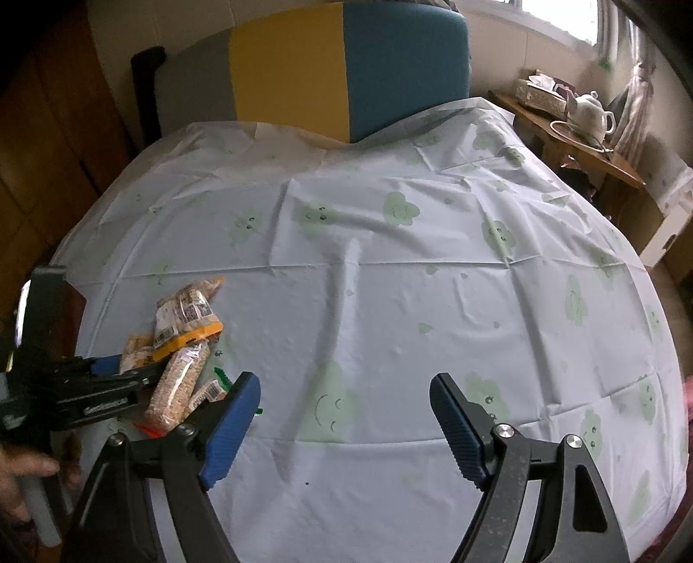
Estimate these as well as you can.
> Estimate the camera's range to the spot at (475, 132). I need it in centimeters. Digits only.
51.7
> What's the 3D distance the spot at (209, 290) to the spot at (475, 132), in centimeters? Digits only.
68.7
> Along the viewing direction, how far away is the spot at (548, 312), in centimeters? Digits only.
21.4
> What's farther from the viewpoint: the spot at (209, 290) or the spot at (314, 437)?
spot at (209, 290)
> Which is more close to camera, the spot at (387, 139) or the spot at (458, 334)?
spot at (458, 334)
